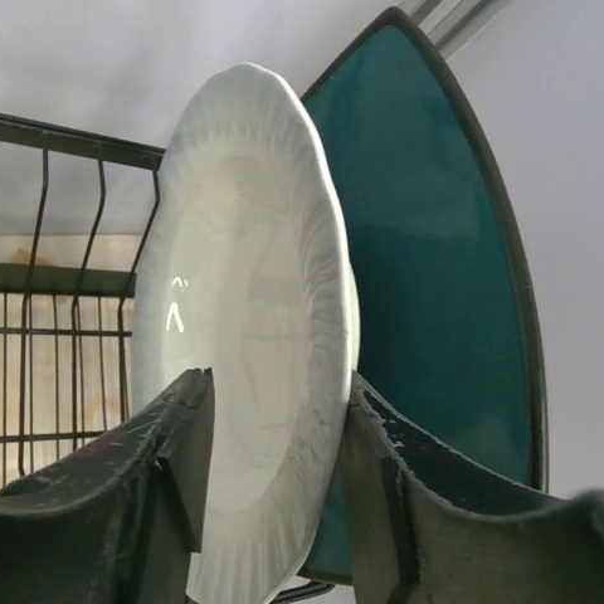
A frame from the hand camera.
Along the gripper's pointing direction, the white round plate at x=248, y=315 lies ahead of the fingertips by 42 mm.
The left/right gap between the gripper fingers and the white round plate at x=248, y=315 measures 9 mm to the left.
